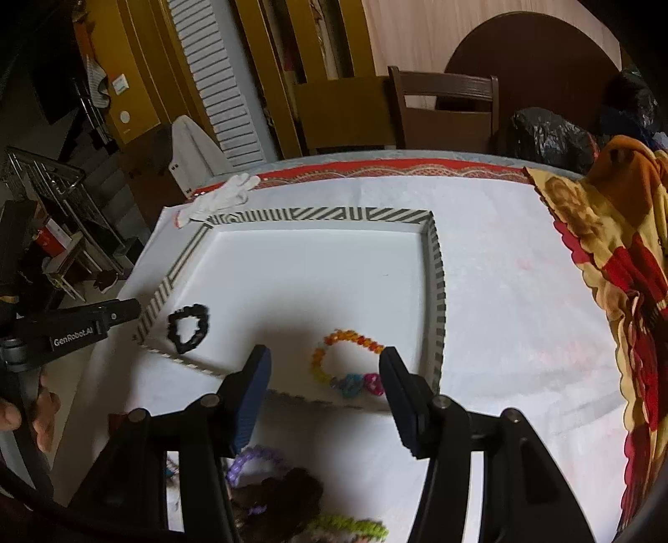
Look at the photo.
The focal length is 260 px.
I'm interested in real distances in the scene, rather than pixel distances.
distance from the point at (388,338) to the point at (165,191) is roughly 1.10 metres
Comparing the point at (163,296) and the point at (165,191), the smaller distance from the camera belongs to the point at (163,296).
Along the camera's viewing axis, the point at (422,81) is 0.57 metres out.
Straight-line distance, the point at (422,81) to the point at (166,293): 0.89 metres.
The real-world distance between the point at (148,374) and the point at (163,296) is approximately 0.11 metres.
